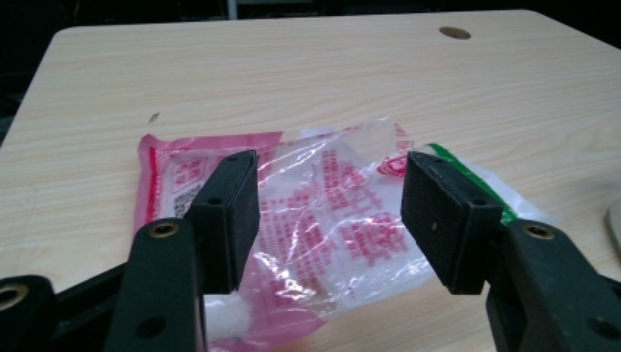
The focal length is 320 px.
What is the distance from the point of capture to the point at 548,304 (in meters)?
0.051

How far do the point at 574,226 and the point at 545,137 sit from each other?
0.385ft

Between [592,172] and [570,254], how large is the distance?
0.986 ft

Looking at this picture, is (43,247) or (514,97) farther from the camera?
(514,97)

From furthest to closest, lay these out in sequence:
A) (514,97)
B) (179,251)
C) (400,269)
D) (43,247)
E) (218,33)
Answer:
1. (218,33)
2. (514,97)
3. (43,247)
4. (400,269)
5. (179,251)

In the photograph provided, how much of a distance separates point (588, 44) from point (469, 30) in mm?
196

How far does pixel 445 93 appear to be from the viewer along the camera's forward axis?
358 mm

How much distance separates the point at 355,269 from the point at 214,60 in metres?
0.299

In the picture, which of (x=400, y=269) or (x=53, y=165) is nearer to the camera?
(x=400, y=269)

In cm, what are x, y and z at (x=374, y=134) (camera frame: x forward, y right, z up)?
(20.7, 4.2, 2.7)

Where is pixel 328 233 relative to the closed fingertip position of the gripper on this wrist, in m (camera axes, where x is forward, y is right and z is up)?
(0.060, 0.000, -0.025)

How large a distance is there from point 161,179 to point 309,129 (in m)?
0.134

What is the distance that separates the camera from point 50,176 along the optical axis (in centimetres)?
22.5

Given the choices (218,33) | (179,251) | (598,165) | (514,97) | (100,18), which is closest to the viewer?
(179,251)

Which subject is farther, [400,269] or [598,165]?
[598,165]

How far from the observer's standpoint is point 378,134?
0.682 ft

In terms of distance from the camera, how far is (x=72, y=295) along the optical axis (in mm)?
62

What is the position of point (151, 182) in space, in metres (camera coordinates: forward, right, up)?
(0.206, -0.103, -0.005)

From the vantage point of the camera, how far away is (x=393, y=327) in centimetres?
17.3

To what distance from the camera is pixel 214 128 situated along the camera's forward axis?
0.913 ft

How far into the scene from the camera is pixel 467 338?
17.3cm

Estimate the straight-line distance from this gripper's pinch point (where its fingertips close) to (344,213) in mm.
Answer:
70

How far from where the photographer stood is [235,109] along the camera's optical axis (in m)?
0.300

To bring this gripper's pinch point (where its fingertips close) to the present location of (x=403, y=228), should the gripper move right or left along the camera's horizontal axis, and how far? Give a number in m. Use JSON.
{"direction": "right", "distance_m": 0.040}

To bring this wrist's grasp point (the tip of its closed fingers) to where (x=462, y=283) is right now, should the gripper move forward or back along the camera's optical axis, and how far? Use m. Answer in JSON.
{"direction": "back", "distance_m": 0.034}

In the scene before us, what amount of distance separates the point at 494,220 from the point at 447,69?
0.382 metres

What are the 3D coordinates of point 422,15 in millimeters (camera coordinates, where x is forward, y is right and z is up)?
(542, 195, 275)
